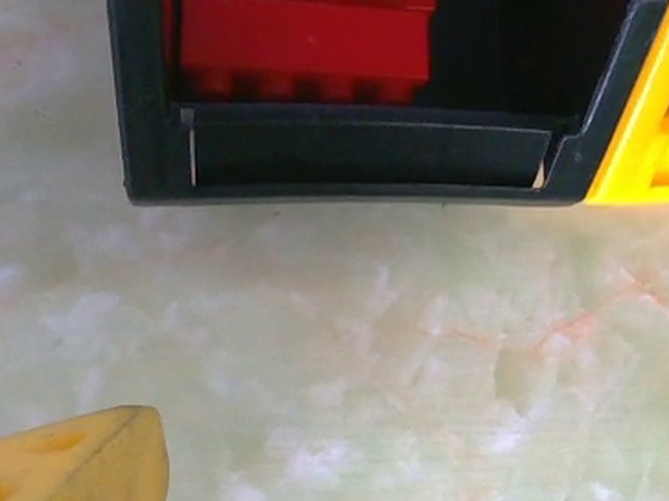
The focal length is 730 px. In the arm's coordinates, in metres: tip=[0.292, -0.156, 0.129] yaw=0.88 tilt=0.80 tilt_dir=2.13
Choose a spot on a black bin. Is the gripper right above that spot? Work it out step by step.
Black bin: at (139, 8)
Where the gripper would land: (302, 370)
Offset right in the picture ≈ -0.045 m
Offset up in the picture ≈ 0.070 m
Picture right, in the arm's axes = (cos(yaw), sin(yaw)) = (cos(0.88), sin(0.88)) = (0.637, 0.771)
Picture up, in the arm's axes = (-sin(yaw), cos(yaw)) = (-0.771, 0.637)
Move = offset right · picture right + offset up · picture up = -0.045 · (0.637, 0.771) + 0.070 · (-0.771, 0.637) = (-0.083, 0.010) m
Target = tip + move = (0.292, -0.156) + (-0.083, 0.010) = (0.209, -0.146) m
Length of the move = √((-0.083)² + 0.010²) = 0.084 m
Lined up (within 0.02 m)? 0.084 ≥ 0.02, so no
